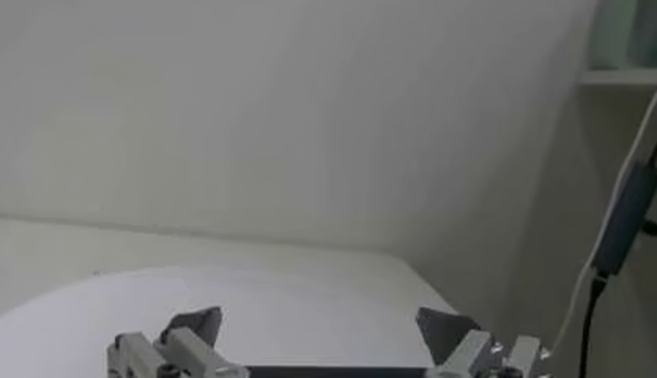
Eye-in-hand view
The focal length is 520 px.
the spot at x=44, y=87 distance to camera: 57.5 centimetres
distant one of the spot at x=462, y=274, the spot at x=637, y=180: The spot at x=462, y=274
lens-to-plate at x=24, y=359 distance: 30.1 centimetres
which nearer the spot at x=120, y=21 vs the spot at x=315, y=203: The spot at x=120, y=21
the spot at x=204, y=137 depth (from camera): 63.0 centimetres
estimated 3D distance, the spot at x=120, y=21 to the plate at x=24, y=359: 41.0 centimetres
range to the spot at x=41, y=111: 58.0 centimetres
